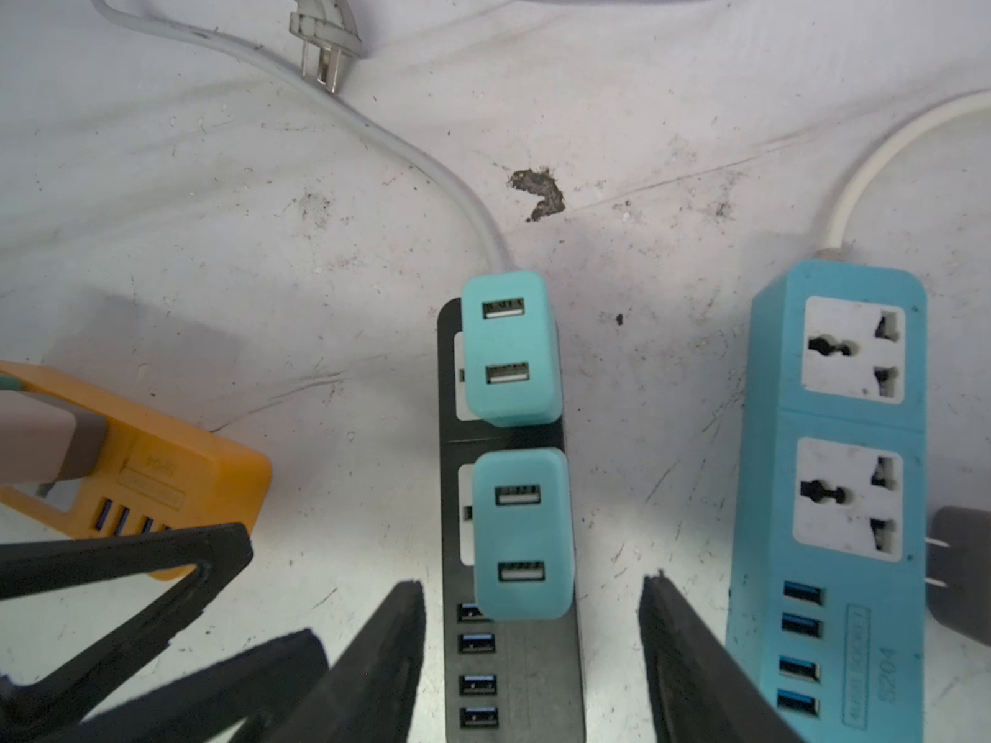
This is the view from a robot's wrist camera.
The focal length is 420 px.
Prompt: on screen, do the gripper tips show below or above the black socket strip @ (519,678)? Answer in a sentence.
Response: In the picture, the gripper tips are above the black socket strip @ (519,678).

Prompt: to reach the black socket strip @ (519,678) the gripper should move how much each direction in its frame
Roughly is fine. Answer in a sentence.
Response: The arm brings its fingertips to the black socket strip @ (519,678) by translating the gripper 0 cm left, 7 cm down and 2 cm forward.

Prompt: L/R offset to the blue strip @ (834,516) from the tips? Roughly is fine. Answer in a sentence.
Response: To line the gripper up with the blue strip @ (834,516), it needs to move 11 cm right.

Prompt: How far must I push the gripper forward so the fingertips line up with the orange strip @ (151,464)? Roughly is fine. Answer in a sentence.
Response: Projected onto the approach axis, the distance from the fingertips to the orange strip @ (151,464) comes to 8 cm.

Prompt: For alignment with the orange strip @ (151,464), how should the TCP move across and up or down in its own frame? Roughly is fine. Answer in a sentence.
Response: The sideways and vertical offset from the gripper's axis to the orange strip @ (151,464) is 16 cm left and 3 cm down.

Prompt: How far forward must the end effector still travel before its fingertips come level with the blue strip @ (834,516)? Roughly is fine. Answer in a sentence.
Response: The gripper's remaining advance to be level with the blue strip @ (834,516) is 4 cm.

